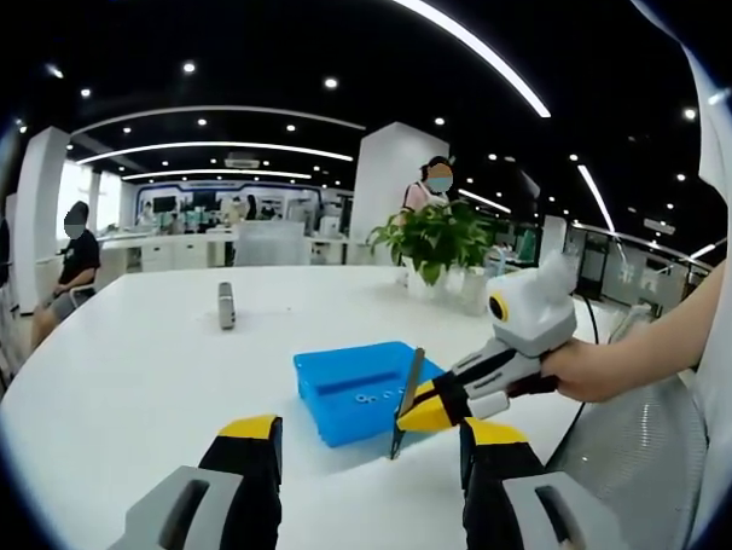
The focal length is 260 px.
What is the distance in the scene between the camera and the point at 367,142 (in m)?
3.506

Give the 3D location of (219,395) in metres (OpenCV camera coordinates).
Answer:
(-0.190, 0.150, 0.260)

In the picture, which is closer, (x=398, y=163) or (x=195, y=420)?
(x=195, y=420)

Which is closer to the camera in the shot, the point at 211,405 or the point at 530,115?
the point at 211,405

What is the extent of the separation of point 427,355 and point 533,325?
30.0 cm

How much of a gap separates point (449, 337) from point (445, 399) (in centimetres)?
37.0

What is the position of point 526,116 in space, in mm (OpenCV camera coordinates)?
(1835, -1917, 2125)

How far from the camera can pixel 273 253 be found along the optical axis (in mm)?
1623

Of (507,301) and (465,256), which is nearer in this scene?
(507,301)

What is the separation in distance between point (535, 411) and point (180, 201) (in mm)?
5726

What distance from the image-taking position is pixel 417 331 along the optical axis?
1.807 feet

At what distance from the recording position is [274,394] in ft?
0.948

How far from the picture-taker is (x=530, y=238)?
1.498 m

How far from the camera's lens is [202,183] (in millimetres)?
4128

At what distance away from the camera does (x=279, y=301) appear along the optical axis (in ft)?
2.128

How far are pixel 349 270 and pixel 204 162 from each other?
4.879m

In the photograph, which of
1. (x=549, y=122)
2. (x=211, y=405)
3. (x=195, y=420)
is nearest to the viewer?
(x=195, y=420)

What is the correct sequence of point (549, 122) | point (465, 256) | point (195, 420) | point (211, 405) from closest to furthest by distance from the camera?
point (195, 420)
point (211, 405)
point (465, 256)
point (549, 122)

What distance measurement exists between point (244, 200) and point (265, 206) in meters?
0.452

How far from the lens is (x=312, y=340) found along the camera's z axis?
1.509 ft

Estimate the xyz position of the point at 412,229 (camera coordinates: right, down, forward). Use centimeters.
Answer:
(14.2, -14.2, 76.7)

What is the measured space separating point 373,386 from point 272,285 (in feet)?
1.848

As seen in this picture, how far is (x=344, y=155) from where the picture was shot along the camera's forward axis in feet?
15.321
